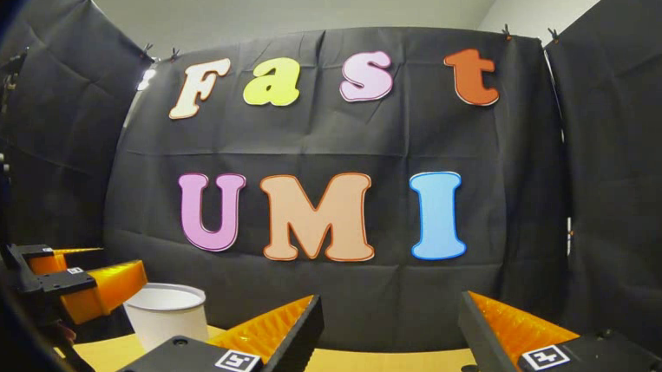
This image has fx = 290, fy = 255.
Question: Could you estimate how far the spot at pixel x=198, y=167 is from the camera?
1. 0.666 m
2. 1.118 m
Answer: 2

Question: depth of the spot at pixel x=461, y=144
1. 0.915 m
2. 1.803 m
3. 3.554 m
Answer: 1

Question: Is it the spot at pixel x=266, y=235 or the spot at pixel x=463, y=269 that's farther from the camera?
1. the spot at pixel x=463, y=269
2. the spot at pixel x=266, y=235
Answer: 2

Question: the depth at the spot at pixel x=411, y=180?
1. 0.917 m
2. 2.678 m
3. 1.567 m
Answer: 1

